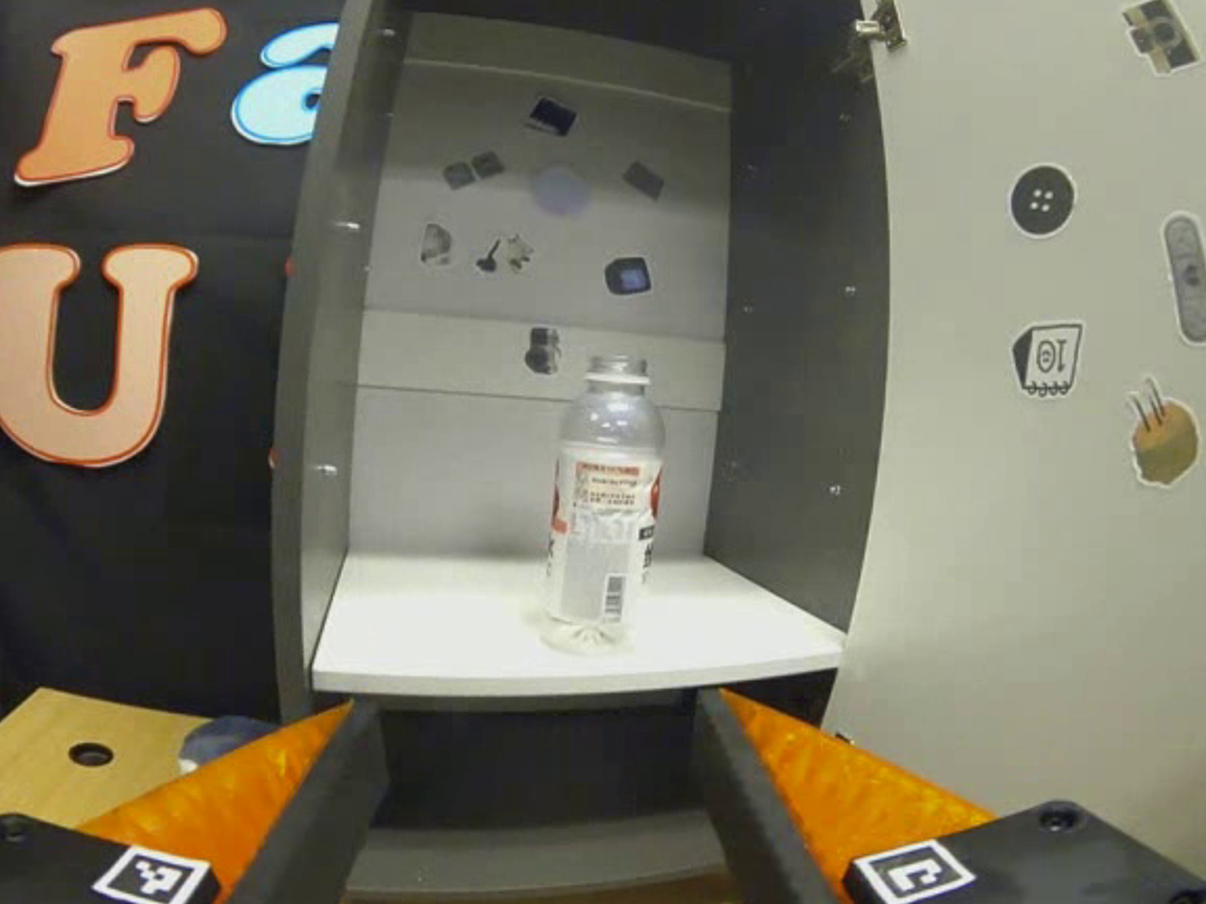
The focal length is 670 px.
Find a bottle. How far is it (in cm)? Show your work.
Location: (614, 425)
Edge pixels: (554, 499), (656, 509)
Apparent span = √((656 - 554)² + (509 - 499)²) = 102 px
Actual span ≈ 5.9 cm
Distance = focal length · actual span / apparent span = 670 · 5.9 / 102 = 38.8 cm
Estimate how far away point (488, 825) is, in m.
0.42
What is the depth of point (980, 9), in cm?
26.0
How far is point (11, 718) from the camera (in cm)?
56.0
